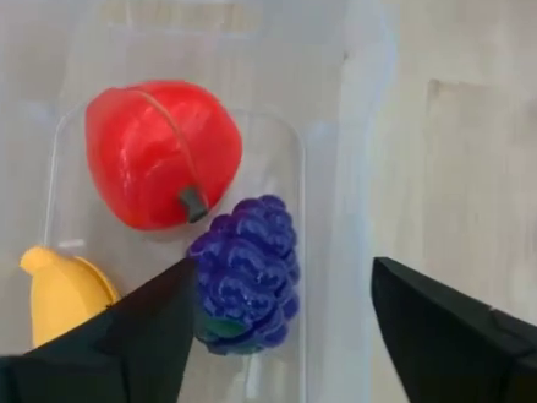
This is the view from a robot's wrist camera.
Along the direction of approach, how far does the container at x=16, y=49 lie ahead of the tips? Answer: 10.9cm
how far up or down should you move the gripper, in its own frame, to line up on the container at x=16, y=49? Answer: 6.0cm up
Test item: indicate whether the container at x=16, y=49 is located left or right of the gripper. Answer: left
